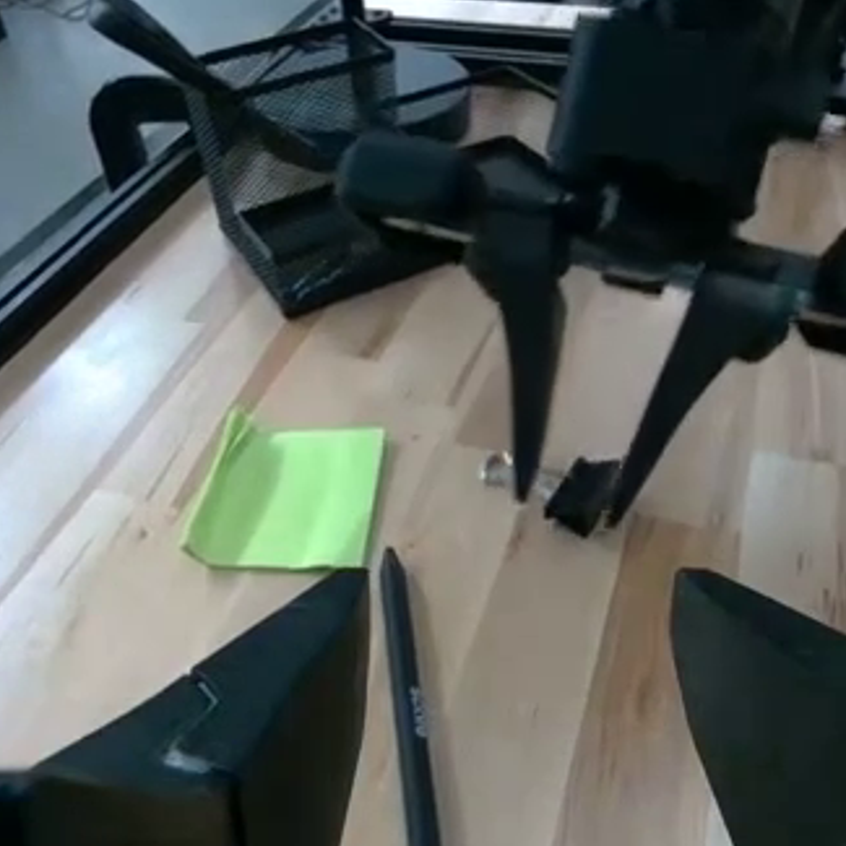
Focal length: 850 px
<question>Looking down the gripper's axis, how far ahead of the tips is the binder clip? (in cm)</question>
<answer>About 21.6 cm.</answer>
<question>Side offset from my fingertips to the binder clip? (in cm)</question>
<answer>Right: 3.8 cm.</answer>
